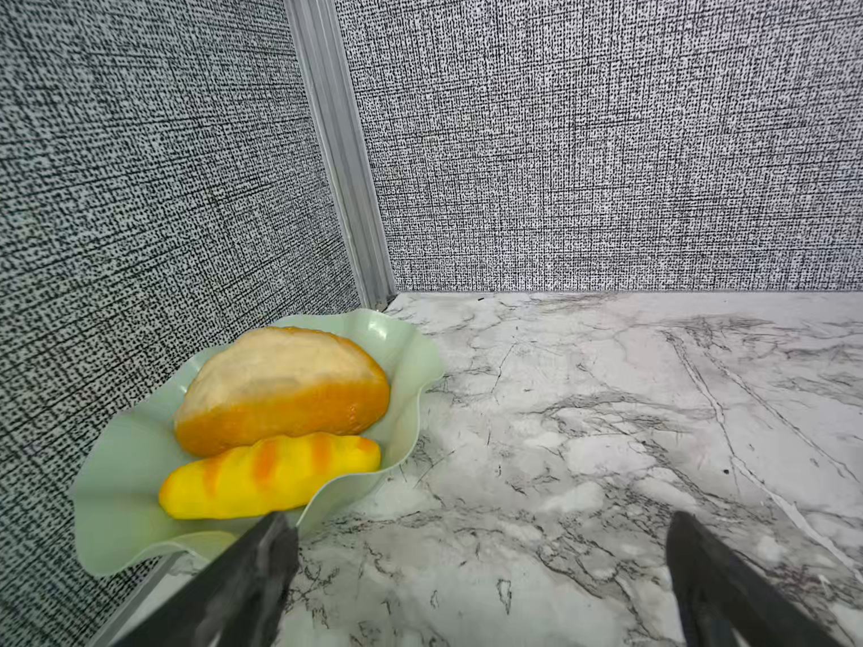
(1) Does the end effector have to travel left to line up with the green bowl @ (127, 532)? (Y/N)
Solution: Y.
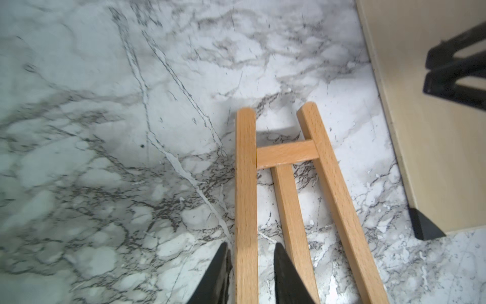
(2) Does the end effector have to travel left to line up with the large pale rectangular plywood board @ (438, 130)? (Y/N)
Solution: N.
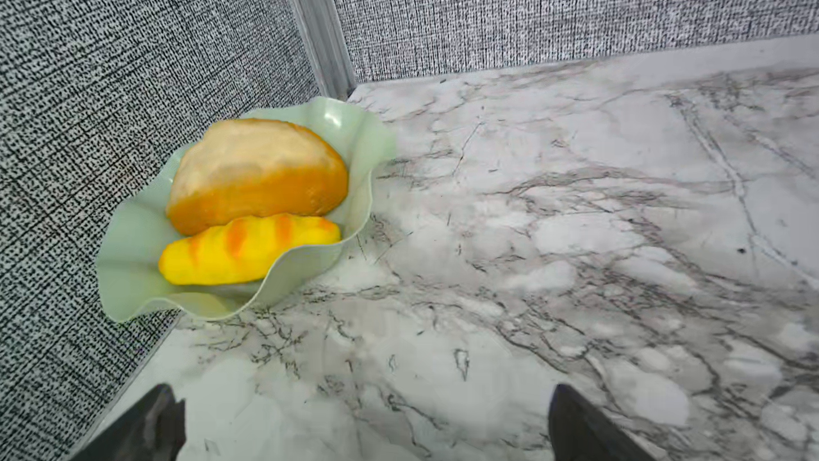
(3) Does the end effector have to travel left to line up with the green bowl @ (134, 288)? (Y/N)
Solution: Y.
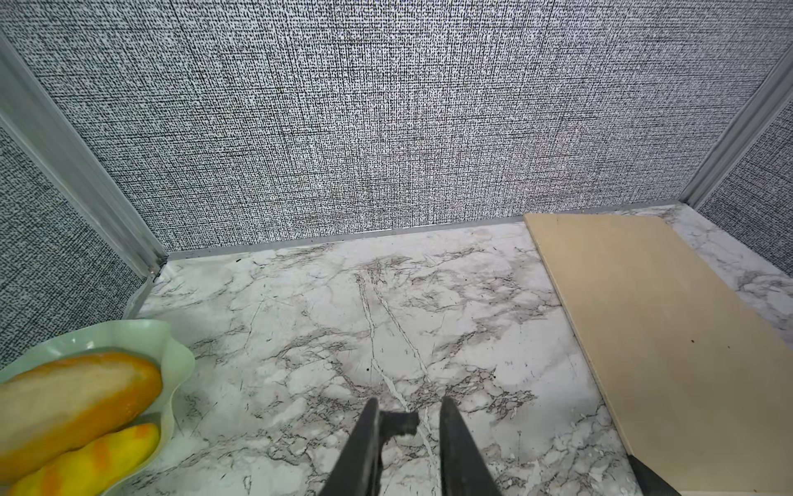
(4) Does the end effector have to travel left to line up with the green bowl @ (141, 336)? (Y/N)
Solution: Y.
